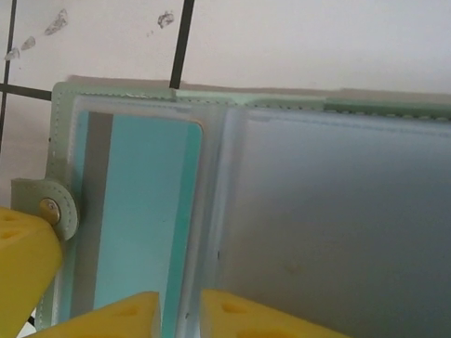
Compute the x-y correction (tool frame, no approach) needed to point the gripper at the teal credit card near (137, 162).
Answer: Shift 13 mm left and 24 mm up.
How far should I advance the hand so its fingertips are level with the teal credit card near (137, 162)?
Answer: 36 mm from the fingertips.
